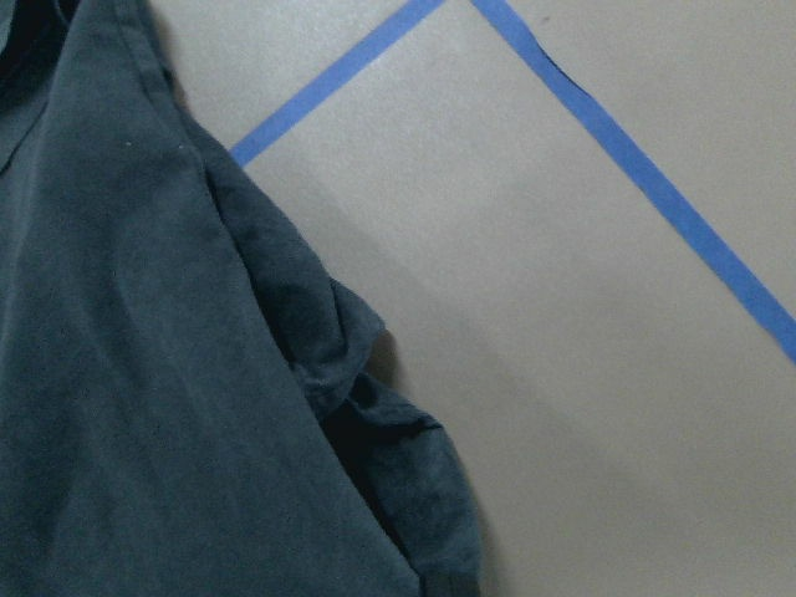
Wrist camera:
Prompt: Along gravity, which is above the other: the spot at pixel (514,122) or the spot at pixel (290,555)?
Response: The spot at pixel (290,555).

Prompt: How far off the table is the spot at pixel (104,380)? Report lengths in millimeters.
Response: 26 millimetres.

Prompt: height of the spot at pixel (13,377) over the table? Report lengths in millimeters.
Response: 35 millimetres.

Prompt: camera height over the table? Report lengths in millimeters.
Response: 215 millimetres.

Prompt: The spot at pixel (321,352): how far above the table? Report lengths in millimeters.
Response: 17 millimetres.

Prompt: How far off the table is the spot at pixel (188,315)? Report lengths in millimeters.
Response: 27 millimetres.

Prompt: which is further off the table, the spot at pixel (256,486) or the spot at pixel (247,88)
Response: The spot at pixel (256,486).

